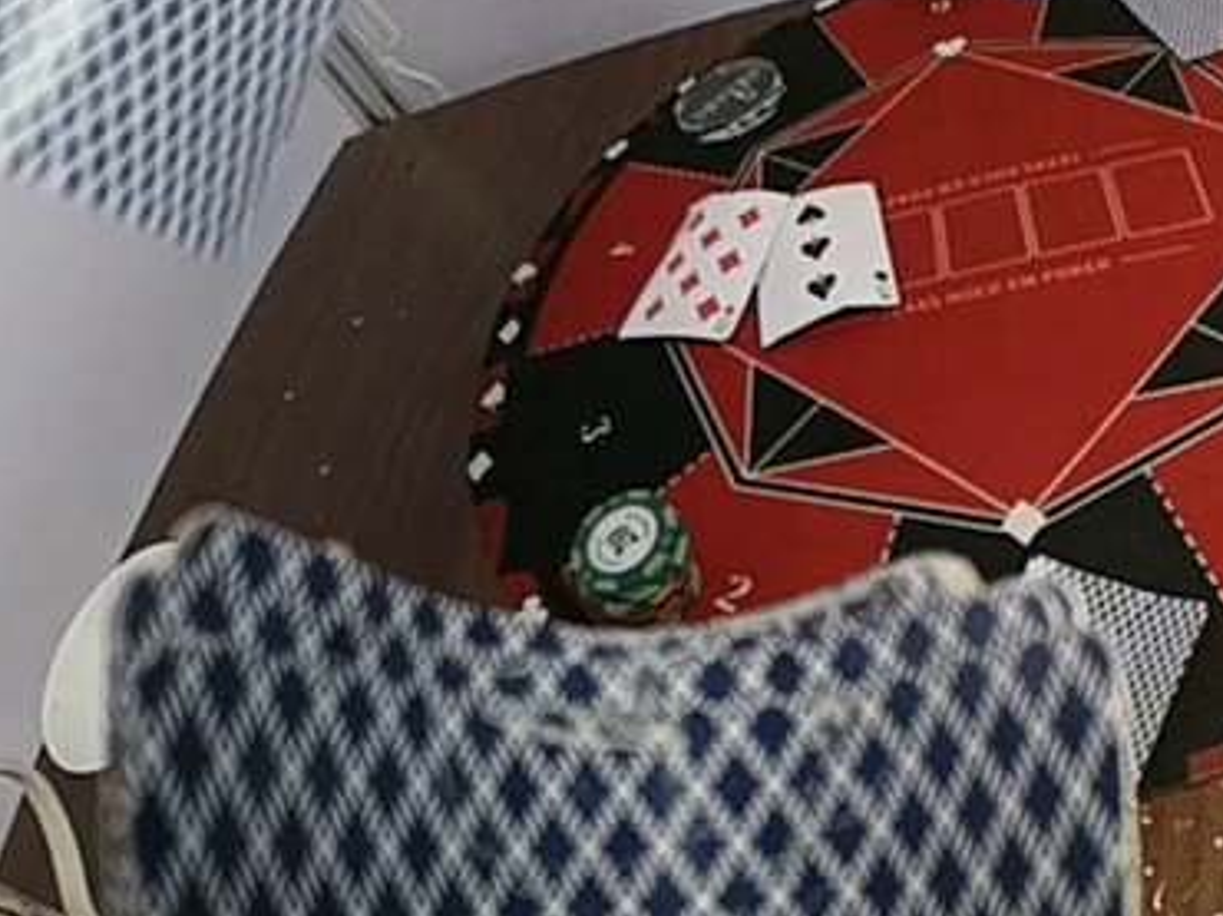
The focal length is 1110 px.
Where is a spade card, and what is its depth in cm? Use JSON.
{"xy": [834, 262], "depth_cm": 44.5}
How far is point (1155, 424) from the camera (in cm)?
34.3
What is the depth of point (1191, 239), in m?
0.37
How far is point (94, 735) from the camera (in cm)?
47.7
